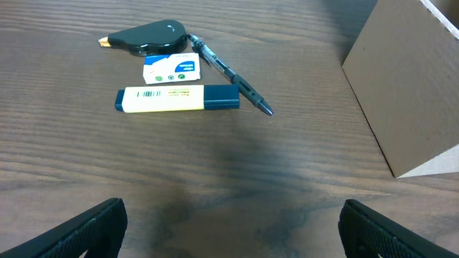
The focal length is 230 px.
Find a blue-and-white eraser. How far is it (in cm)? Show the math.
Location: (168, 68)
Endpoints: (144, 70), (199, 66)
Apparent span = √((199 − 144)² + (70 − 66)²) = 55 px
Real span ≈ 5.5 cm
Depth = focal length × real span / apparent span = 230 × 5.5 / 55 = 23.0 cm
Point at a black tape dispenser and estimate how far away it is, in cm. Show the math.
Location: (156, 38)
Endpoints: (100, 42), (185, 35)
Apparent span = √((185 − 100)² + (42 − 35)²) = 85 px
Real span ≈ 9.9 cm
Depth = focal length × real span / apparent span = 230 × 9.9 / 85 = 26.8 cm
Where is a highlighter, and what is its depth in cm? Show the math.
Location: (156, 99)
Endpoints: (115, 100), (238, 96)
Apparent span = √((238 − 115)² + (100 − 96)²) = 123 px
Real span ≈ 11.4 cm
Depth = focal length × real span / apparent span = 230 × 11.4 / 123 = 21.3 cm
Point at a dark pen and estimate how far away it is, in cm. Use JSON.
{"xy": [199, 47], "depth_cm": 26.0}
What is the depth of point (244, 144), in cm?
21.0
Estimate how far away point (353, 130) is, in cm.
22.0
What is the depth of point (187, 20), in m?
0.298
